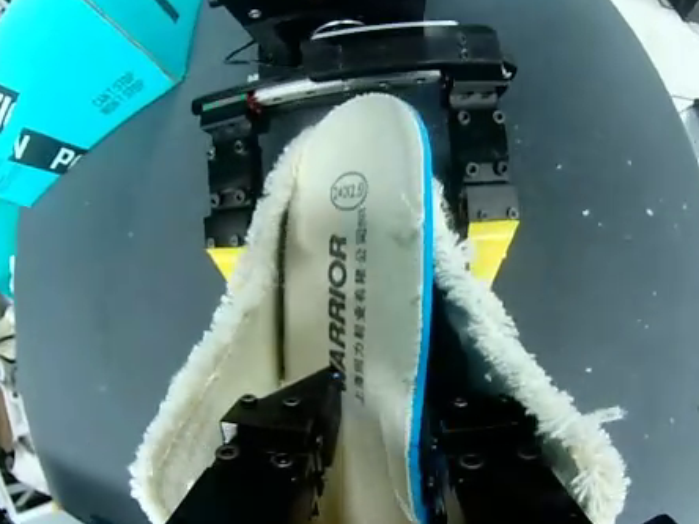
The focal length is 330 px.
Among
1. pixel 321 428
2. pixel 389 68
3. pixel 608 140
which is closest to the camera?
pixel 321 428

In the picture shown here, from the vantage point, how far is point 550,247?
0.135 meters

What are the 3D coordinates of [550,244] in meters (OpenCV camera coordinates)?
(0.093, -0.008, 0.135)

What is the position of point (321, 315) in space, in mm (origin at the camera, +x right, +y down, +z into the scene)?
(-9, 18, 112)

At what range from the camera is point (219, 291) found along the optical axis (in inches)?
6.70

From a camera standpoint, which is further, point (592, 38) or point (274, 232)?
point (592, 38)

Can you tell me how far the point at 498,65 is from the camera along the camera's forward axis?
9.9 centimetres

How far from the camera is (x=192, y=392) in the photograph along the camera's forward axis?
7.5 centimetres

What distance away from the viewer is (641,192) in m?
0.125

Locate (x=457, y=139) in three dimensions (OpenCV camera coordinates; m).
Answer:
(0.040, -0.046, 0.115)

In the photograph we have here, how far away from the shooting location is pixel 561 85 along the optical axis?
0.141 metres

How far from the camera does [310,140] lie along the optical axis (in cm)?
11.6

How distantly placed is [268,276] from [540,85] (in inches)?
6.74

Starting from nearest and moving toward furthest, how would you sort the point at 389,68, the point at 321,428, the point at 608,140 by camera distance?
the point at 321,428 < the point at 389,68 < the point at 608,140

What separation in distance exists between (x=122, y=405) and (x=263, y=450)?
7.51 inches

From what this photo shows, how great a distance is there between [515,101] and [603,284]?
0.105 m

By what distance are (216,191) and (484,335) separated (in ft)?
0.374

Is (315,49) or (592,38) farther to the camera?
(592,38)

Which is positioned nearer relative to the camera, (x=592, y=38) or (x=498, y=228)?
(x=498, y=228)

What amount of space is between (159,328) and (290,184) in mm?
131

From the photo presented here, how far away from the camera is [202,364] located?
82 millimetres

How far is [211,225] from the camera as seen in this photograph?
129 mm

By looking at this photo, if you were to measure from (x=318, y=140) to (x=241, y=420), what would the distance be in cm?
9.3
